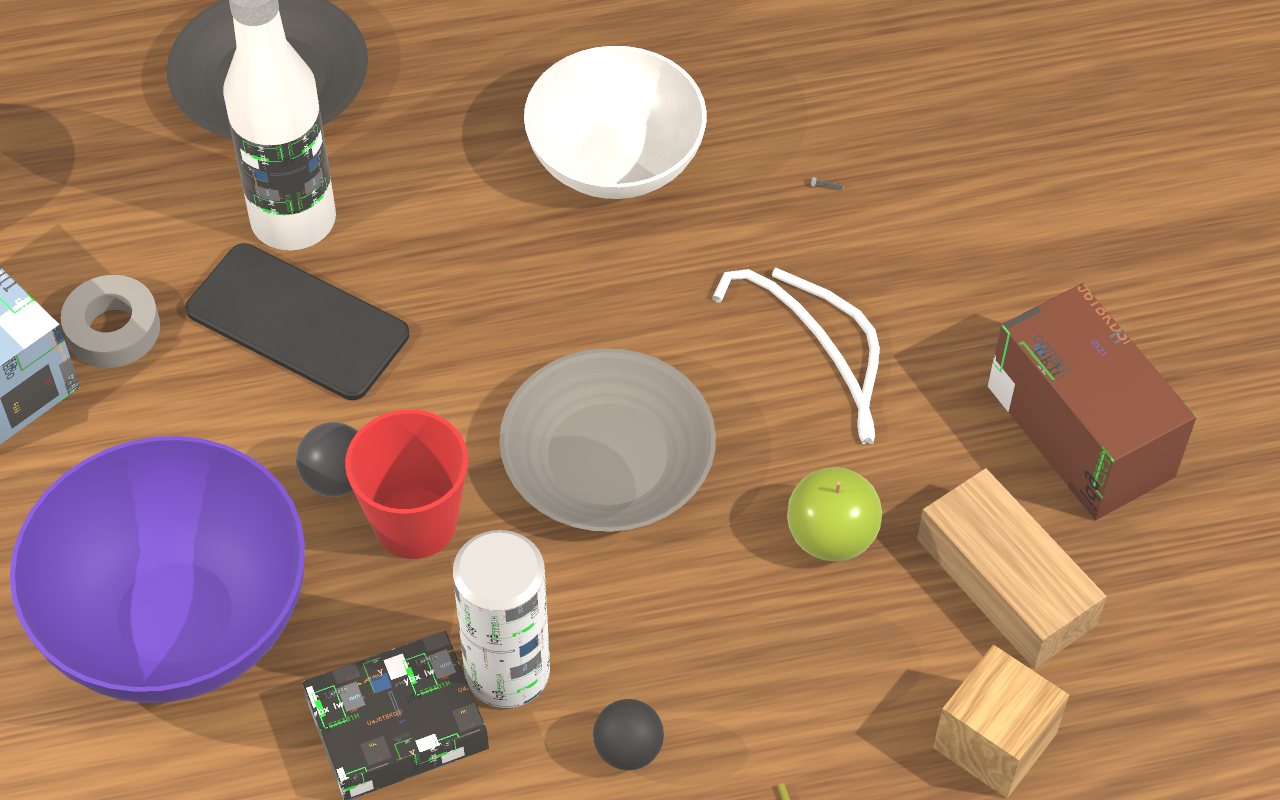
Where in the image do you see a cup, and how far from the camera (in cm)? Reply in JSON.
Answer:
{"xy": [409, 478], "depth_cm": 161.5}

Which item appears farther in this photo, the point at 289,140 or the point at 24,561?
the point at 289,140

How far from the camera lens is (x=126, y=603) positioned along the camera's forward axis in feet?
5.171

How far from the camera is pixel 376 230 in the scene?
174.3 cm

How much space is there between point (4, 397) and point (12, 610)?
0.140 meters

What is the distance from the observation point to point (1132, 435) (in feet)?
5.136

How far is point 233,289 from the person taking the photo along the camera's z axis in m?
1.704

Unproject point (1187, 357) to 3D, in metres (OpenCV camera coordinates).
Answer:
(0.369, -0.029, 1.687)

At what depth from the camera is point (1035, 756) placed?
1.512 meters

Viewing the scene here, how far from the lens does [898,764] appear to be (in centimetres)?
152.2

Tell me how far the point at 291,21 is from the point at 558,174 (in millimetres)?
262

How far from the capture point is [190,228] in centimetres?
174.3

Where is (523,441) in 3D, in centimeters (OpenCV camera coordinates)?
(-7.6, 2.7, 163.1)

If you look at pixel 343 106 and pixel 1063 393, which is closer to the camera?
pixel 1063 393

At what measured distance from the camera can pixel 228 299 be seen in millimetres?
1700

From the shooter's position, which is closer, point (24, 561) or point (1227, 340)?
point (24, 561)

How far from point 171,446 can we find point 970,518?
50.3 centimetres

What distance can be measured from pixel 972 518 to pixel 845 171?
0.316 metres
